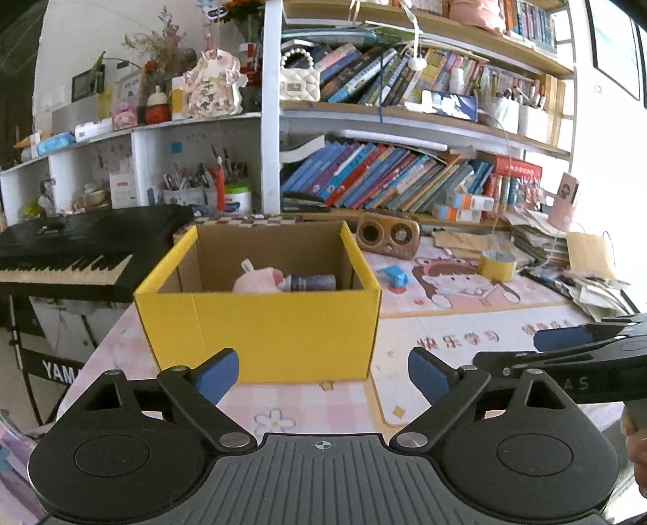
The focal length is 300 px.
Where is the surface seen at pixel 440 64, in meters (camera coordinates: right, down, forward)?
(0.320, -0.596, 0.637)

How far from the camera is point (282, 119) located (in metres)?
0.861

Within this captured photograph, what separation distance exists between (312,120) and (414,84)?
13.67 inches

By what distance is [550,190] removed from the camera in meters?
0.837

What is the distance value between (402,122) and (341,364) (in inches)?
28.44

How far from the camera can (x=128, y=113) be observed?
636 mm

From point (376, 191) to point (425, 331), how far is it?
1.682 feet

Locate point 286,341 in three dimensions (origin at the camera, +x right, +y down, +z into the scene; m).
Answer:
(-0.036, 0.061, 0.285)

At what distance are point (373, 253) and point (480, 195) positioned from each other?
1.388 feet

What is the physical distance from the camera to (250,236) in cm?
44.7

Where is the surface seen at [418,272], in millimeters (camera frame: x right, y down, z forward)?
(185, -12, 576)

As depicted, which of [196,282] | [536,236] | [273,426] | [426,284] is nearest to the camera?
[273,426]

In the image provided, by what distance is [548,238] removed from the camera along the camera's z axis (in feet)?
2.037

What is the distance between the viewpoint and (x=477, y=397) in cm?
7.4

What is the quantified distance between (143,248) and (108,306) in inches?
21.41

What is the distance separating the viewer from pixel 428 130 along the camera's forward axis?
0.818m

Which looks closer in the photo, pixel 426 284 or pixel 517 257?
pixel 426 284

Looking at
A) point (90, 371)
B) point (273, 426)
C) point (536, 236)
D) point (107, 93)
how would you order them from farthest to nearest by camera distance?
point (107, 93), point (536, 236), point (90, 371), point (273, 426)

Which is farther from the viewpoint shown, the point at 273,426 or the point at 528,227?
the point at 528,227

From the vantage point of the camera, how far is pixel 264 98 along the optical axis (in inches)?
23.67

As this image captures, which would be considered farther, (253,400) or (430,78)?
(430,78)

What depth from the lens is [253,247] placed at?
45.6 centimetres

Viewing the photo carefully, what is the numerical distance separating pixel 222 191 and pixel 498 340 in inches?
27.07
